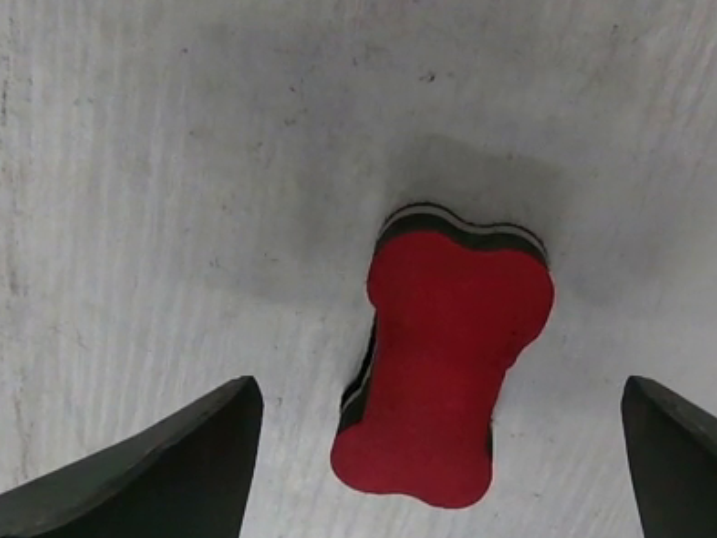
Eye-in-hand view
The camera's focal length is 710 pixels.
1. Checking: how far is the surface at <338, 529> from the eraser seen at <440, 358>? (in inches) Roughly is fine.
3in
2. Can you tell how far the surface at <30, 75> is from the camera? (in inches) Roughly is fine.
6in
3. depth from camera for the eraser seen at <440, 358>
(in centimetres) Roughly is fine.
15cm
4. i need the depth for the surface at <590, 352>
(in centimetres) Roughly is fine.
17cm
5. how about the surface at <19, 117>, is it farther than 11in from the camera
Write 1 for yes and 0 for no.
0
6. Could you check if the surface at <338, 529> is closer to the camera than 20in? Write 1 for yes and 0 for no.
1
